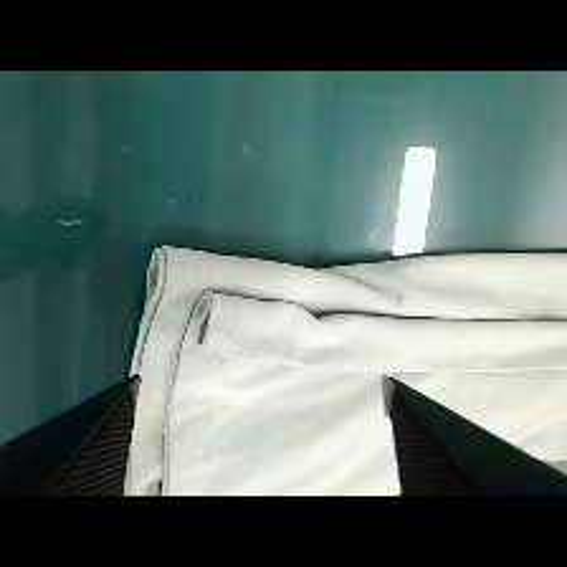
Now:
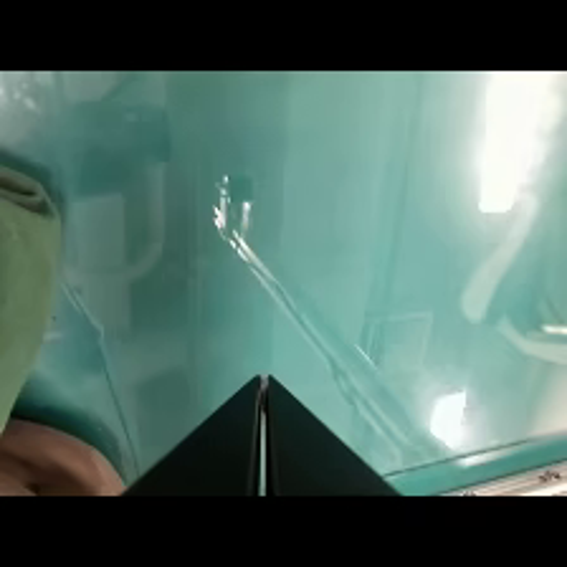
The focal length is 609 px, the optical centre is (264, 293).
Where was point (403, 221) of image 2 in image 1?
out of view
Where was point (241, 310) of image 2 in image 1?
out of view
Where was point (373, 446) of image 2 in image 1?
out of view
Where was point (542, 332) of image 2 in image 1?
out of view
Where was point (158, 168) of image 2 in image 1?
out of view
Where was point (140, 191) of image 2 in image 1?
out of view
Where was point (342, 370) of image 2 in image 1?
out of view
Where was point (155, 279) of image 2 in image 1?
out of view
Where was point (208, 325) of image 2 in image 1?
out of view
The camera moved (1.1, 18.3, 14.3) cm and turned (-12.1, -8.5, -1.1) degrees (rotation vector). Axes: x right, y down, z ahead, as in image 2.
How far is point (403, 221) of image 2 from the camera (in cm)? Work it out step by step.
In image 1: out of view, so can't triangulate
Depth by eye ≈ 29.4 cm
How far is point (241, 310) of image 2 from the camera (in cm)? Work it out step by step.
In image 1: out of view, so can't triangulate
Depth by eye ≈ 29.0 cm
